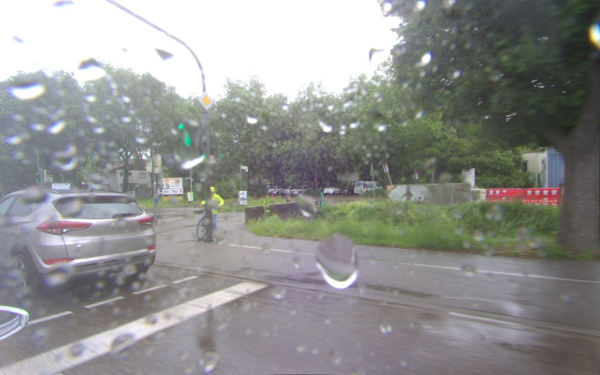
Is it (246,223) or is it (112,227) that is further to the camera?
(246,223)

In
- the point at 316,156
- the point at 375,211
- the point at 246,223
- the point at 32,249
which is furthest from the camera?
the point at 316,156

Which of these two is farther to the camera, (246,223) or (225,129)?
(225,129)

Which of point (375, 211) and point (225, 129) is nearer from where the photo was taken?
point (375, 211)

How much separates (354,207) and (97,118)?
111 feet

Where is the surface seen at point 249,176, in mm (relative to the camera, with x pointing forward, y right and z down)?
(63507, -10615, -3389)

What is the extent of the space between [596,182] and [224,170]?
3922cm

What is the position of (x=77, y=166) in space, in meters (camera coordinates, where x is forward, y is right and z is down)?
(36.98, -26.79, -3.16)

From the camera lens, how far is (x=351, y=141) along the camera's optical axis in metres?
40.2

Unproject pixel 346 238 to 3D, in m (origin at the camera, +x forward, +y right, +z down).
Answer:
(8.60, 1.28, 1.23)

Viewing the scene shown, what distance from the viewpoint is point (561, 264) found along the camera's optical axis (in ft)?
18.8

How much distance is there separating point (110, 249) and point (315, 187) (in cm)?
4487

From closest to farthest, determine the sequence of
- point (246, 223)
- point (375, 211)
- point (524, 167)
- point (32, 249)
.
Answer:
point (32, 249) < point (246, 223) < point (375, 211) < point (524, 167)

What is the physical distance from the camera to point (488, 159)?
1116 inches

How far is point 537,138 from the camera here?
7.45 meters

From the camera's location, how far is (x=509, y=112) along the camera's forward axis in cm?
644

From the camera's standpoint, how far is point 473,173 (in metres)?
29.0

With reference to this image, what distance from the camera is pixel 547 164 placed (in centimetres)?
2444

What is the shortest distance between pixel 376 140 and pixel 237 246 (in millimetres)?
36224

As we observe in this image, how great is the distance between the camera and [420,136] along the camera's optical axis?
35.6 meters

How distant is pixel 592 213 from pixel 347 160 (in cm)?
4642

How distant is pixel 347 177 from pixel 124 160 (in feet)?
129

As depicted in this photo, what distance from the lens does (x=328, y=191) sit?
46.6 m
